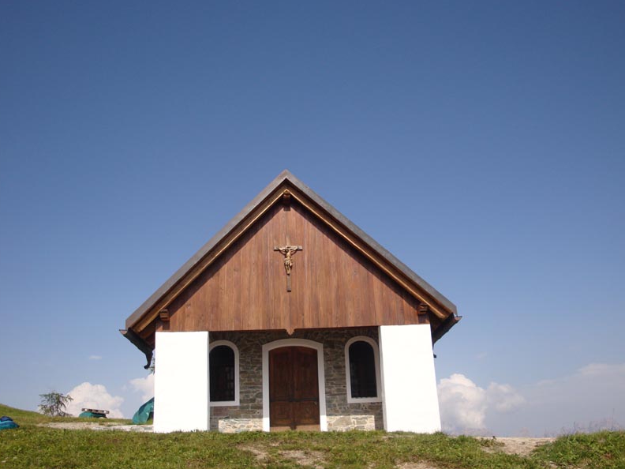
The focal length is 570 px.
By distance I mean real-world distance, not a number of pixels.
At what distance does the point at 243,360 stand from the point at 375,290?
4.50 m

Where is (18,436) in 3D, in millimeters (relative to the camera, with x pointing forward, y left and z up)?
(13339, 6835, -4693)

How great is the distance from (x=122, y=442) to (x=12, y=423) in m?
4.29

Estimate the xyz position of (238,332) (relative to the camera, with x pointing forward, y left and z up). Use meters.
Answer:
(17.33, 2.24, -2.96)

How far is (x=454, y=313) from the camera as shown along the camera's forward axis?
51.7 ft

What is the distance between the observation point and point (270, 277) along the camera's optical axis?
633 inches

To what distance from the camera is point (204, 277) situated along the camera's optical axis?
52.4ft

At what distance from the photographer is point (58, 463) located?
11.2 meters

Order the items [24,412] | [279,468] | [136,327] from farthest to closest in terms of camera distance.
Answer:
[24,412]
[136,327]
[279,468]

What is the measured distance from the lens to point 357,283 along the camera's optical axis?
16.1m

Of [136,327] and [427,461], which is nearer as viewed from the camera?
[427,461]

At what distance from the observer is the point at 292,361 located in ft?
56.9

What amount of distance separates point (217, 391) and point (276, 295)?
3.63 m

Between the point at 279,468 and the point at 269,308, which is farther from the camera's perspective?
the point at 269,308

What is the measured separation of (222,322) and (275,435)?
335cm

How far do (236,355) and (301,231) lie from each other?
4.21m

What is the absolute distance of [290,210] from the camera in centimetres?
1680

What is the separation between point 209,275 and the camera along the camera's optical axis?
16.0m

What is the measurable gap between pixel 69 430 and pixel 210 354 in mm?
4255

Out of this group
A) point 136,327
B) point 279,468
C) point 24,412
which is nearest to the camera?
point 279,468

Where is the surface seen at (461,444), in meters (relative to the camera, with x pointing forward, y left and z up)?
(12.88, -3.37, -4.74)

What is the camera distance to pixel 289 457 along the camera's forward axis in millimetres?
12160

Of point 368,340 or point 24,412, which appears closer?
point 368,340
